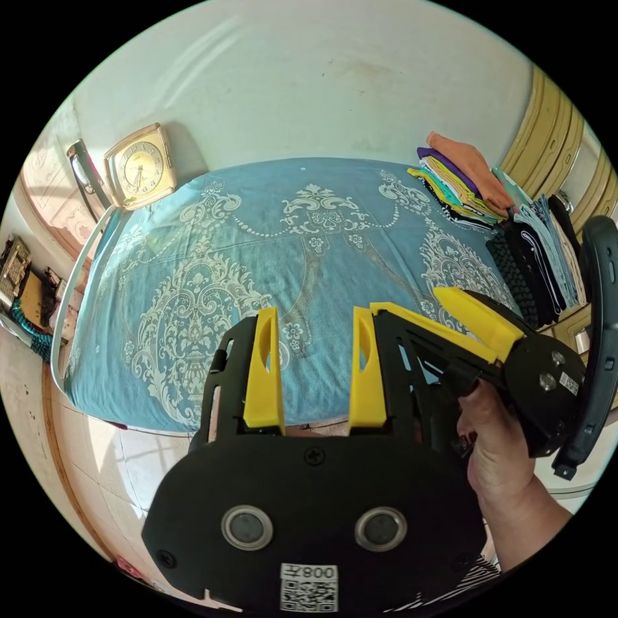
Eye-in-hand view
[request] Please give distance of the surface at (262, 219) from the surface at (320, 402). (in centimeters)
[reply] 60.3 centimeters
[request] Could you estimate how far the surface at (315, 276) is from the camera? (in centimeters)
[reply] 50.8 centimeters
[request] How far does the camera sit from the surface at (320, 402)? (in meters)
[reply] 0.365 meters
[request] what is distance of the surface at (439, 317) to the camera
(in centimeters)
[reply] 45.0 centimeters
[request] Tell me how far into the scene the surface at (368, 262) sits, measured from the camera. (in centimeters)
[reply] 53.1 centimeters
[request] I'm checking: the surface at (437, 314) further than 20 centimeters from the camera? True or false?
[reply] True
